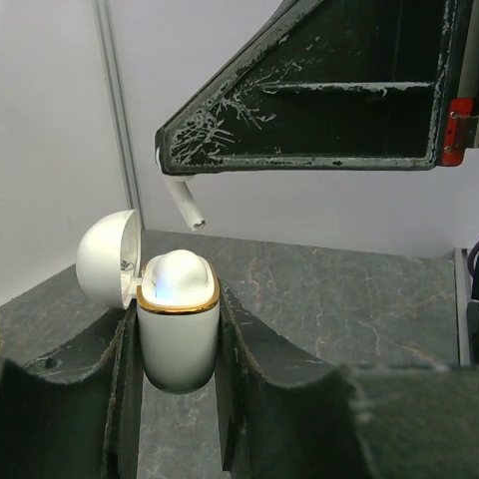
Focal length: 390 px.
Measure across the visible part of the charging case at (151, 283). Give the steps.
True span ≈ 5.3 cm
Edges: (103, 219), (214, 369)
Apparent span = √((214 - 103)² + (369 - 219)²) = 187 px
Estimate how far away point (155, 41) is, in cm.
85.6
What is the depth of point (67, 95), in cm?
84.1
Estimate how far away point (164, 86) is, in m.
0.89
